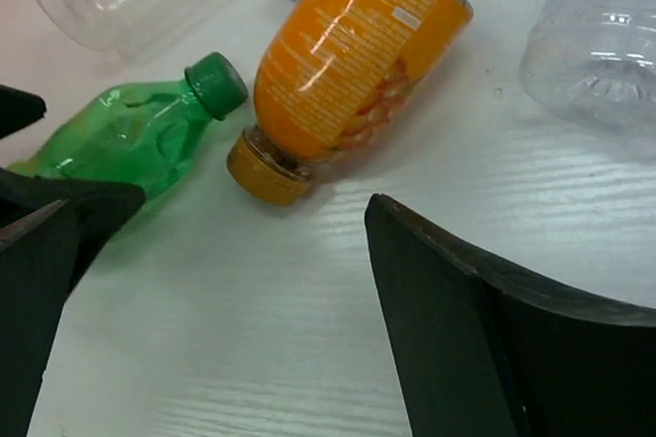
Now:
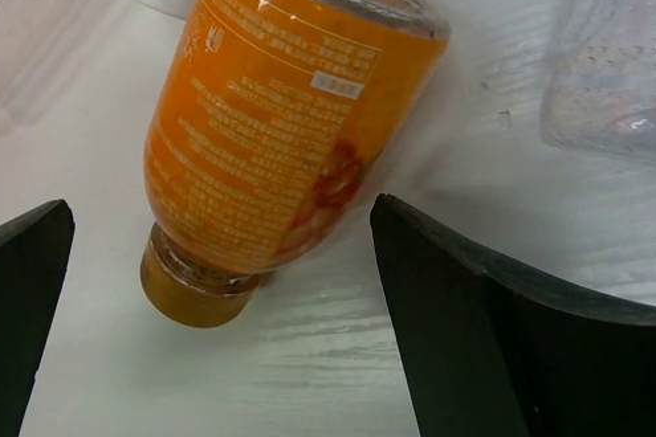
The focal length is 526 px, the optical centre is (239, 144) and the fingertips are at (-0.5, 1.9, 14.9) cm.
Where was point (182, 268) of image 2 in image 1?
[264, 151]
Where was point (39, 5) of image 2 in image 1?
out of view
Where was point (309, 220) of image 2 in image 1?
[368, 112]
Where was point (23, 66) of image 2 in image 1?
[143, 25]
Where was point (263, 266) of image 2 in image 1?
[329, 146]
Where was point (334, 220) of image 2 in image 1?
[381, 122]
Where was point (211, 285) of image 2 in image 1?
[284, 166]
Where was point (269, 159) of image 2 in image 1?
[355, 59]
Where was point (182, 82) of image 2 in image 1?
[305, 12]
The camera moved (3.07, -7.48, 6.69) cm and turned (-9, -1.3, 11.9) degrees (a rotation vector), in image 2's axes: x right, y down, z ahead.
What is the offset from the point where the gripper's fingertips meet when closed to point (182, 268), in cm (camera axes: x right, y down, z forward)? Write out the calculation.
In image 1: (264, 151)
Lens distortion: small
With the camera's turn undone = (264, 151) rotated by (9, 1.3, -11.9) degrees = (269, 62)
Parallax in y = 62 - 268 = -206 px
Pixels from centre = 62 - 144 = -82 px
Depth = (focal length · move down - pixels from centre · move ahead) / parallax = (526 · (-7.48) - (-82) · 6.69) / (-206) = (-3934.48 - (-548.58)) / (-206) = -3385.9 / (-206) = 16.4 cm
Right of the camera = (x - centre x) · depth / focal length = (182 - 239) · 16.4 / 526 = -1.8 cm
Down from the camera = (y - centre y) · depth / focal length = (268 - 144) · 16.4 / 526 = 3.9 cm
From the fingertips = (right, down, depth) - fingertips = (-1.8, 3.9, 16.4) - (-0.5, 1.9, 14.9) = (-1.3, 2.0, 1.5) cm
Between the fingers? no
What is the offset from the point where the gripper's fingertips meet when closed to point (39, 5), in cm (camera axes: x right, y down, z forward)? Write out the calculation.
In image 1: out of view, so can't triangulate
Depth by eye ≈ 21.6 cm
Right of the camera = (x - centre x) · depth / focal length = (39 - 239) · 21.6 / 526 = -8.2 cm
Down from the camera = (y - centre y) · depth / focal length = (5 - 144) · 21.6 / 526 = -5.7 cm
From the fingertips = (right, down, depth) - fingertips = (-8.2, -5.7, 21.6) - (-0.5, 1.9, 14.9) = (-7.7, -7.6, 6.7) cm
Between the fingers? no
